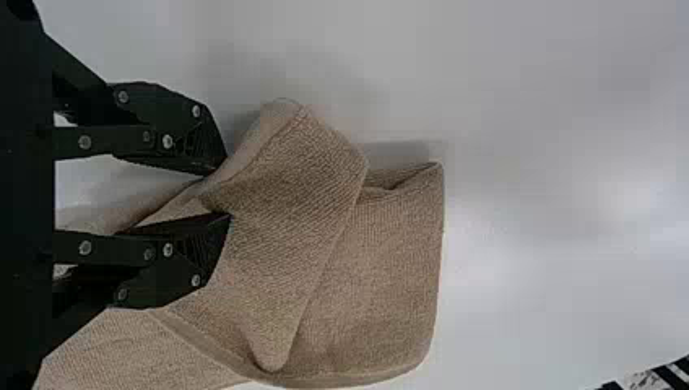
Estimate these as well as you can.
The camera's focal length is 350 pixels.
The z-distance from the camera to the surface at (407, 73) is 21.6 cm.
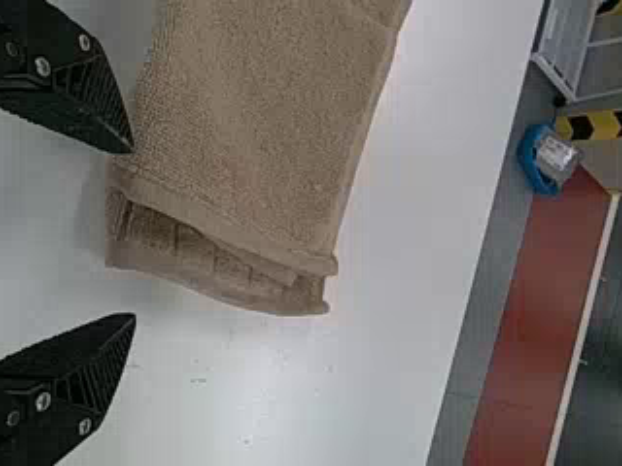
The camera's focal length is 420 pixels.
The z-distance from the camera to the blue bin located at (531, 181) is 202.1 cm.
